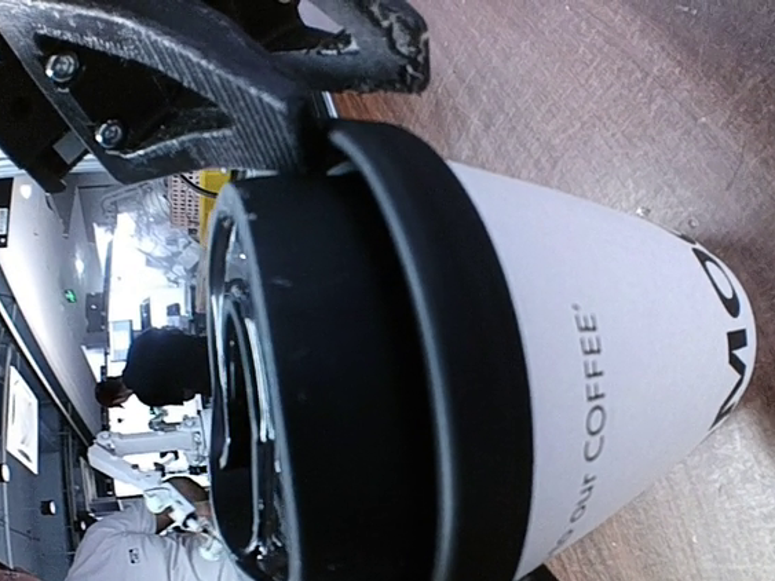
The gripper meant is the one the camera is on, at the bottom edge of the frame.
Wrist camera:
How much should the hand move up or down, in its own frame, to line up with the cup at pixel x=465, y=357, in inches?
2.6 inches up

